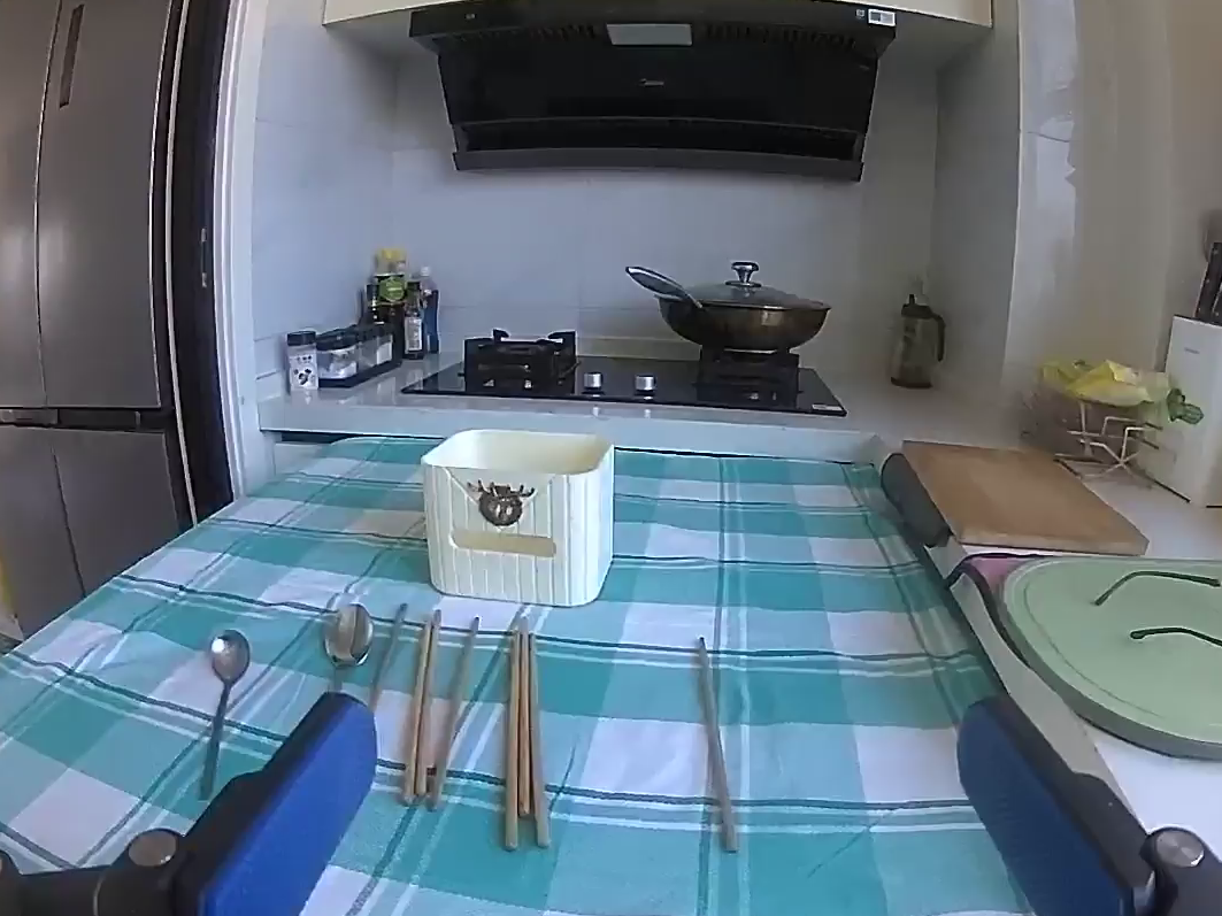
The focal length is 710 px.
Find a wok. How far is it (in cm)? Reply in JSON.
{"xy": [723, 316], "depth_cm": 116.6}
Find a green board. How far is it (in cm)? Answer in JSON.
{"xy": [1183, 659], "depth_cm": 38.8}
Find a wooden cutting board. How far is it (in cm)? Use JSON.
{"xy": [998, 498], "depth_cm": 69.7}
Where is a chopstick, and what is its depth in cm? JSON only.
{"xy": [705, 664], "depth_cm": 54.0}
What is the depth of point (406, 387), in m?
1.176
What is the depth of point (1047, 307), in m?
1.016
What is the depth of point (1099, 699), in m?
0.359
